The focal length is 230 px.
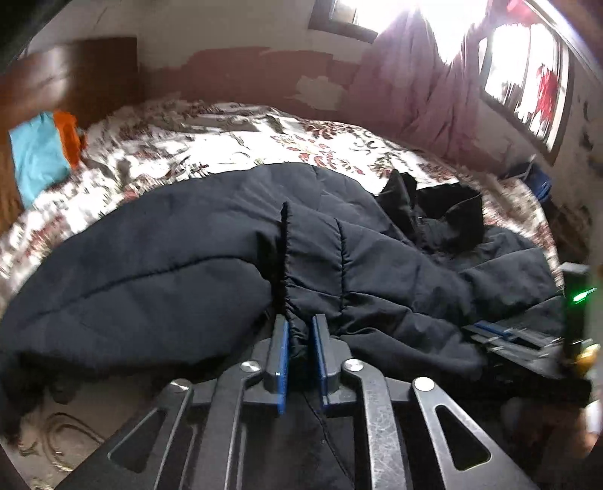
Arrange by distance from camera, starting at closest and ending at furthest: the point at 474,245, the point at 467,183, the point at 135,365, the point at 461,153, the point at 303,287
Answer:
the point at 135,365 < the point at 303,287 < the point at 474,245 < the point at 467,183 < the point at 461,153

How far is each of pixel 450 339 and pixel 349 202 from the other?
0.185 metres

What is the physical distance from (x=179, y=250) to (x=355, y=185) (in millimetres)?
256

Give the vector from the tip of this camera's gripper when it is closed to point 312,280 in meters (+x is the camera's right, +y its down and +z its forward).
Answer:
(0.009, -0.024, 0.002)

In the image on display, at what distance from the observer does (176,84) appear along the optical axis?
2.681ft

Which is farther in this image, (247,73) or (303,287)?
(247,73)

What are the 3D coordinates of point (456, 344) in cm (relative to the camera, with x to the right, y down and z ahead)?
(14.3, 7.5, 16.4)

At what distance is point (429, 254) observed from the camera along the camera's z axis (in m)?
0.319

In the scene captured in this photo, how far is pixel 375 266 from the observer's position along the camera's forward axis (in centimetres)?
16.0

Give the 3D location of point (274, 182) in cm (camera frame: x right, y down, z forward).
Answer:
(-2.3, -7.9, 22.4)

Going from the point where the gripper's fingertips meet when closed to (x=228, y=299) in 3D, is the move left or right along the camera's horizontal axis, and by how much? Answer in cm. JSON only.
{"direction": "left", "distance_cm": 3.0}

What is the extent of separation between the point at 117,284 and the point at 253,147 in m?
0.353

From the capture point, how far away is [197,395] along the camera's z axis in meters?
0.063

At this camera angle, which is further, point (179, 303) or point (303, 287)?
point (303, 287)

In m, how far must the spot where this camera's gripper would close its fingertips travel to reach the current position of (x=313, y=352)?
0.037

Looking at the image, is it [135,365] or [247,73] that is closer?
[135,365]

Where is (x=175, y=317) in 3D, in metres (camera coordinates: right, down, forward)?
(-0.049, 0.022, 0.083)

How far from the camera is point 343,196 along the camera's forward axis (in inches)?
10.51

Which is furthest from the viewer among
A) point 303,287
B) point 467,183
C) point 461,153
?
point 461,153

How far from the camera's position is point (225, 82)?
0.838 meters

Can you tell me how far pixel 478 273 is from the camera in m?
0.243

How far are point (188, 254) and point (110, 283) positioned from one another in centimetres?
4.1

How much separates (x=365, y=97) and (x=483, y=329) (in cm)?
104.4

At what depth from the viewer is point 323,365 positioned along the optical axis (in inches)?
3.04

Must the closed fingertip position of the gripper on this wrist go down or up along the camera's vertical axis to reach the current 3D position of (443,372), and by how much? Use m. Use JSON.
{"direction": "down", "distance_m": 0.043}

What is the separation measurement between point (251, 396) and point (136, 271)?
0.073 metres

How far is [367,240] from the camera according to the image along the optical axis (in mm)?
167
